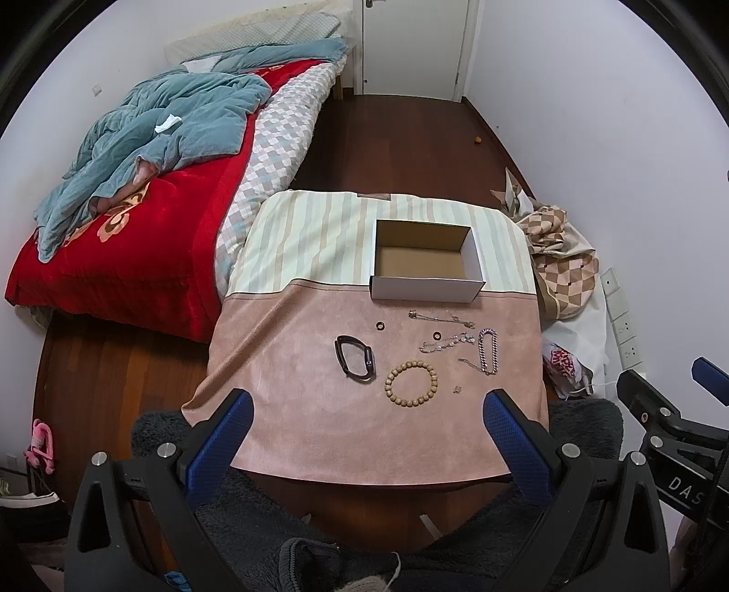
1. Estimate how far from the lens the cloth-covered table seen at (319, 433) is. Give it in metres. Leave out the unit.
0.366
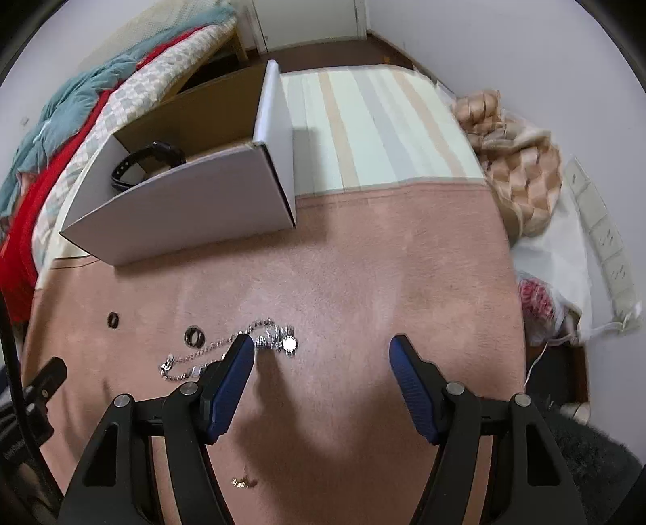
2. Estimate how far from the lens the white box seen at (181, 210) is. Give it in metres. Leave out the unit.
0.122
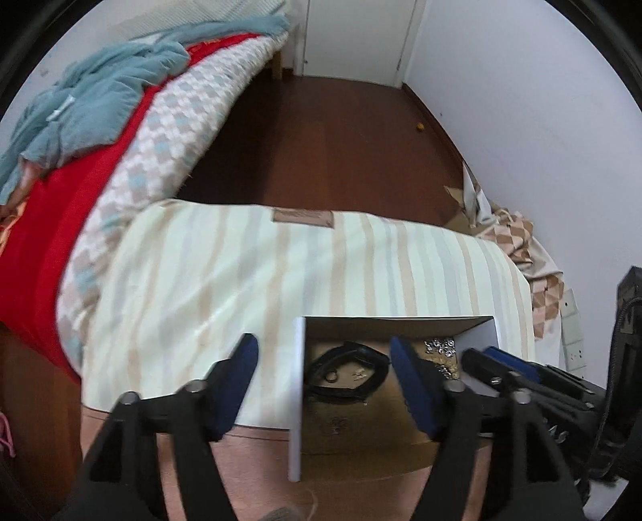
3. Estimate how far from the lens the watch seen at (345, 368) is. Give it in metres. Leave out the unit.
0.217
